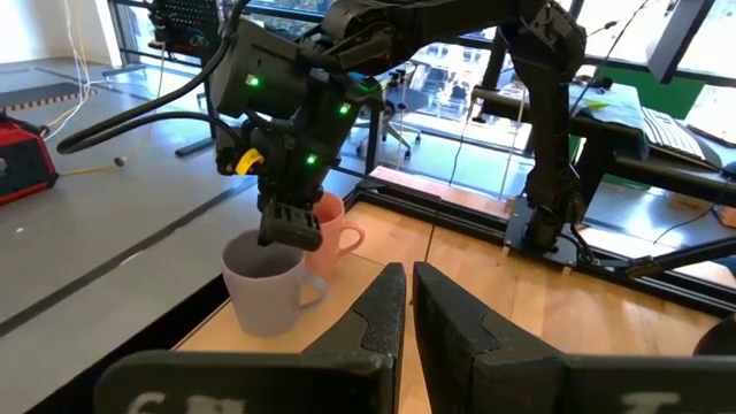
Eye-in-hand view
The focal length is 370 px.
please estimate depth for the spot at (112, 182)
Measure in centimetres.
233.1
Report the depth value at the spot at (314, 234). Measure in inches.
13.5
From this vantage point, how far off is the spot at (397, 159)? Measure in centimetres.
305.1
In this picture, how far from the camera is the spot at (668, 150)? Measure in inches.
39.6
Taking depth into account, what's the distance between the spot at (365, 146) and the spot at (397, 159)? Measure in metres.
0.352
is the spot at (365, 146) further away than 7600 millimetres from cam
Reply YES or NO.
NO
